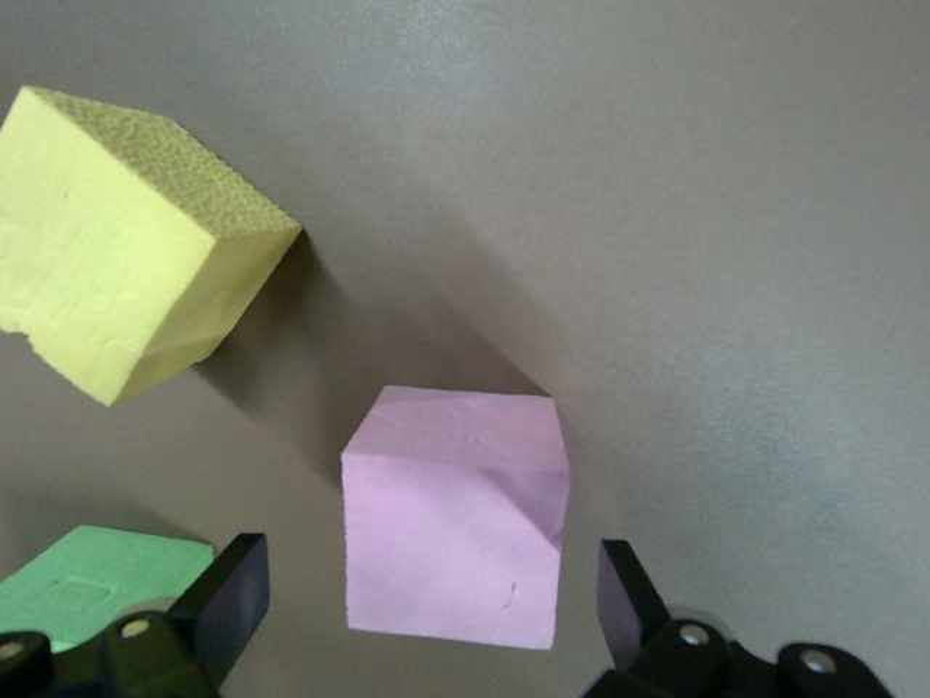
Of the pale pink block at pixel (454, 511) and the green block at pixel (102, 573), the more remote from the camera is the green block.
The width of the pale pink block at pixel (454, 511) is 6.2 centimeters.
